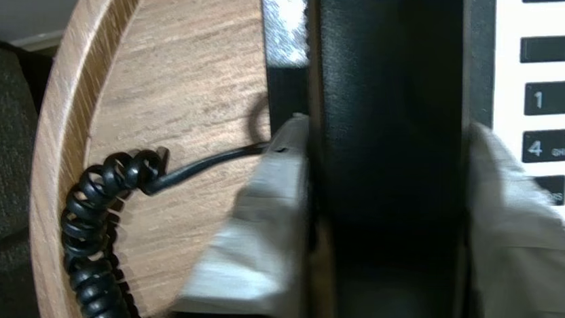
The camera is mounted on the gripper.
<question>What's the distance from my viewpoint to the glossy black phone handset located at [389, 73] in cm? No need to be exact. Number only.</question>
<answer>11</answer>
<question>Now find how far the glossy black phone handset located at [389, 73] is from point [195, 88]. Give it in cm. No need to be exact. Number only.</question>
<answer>11</answer>
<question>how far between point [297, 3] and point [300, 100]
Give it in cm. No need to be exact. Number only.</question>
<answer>3</answer>
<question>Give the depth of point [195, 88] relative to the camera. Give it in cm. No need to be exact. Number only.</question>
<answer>19</answer>
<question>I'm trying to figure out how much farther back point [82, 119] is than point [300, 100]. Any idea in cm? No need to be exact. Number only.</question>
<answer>5</answer>
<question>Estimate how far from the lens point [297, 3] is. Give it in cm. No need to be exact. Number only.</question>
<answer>14</answer>
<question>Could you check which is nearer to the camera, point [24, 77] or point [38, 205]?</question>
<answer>point [38, 205]</answer>
